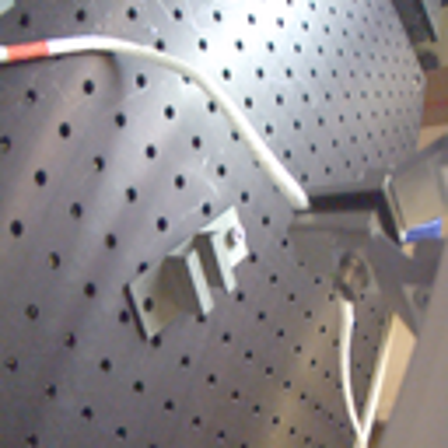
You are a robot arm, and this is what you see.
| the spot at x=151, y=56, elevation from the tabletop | 2 cm |
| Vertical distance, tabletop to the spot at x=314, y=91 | 0 cm |
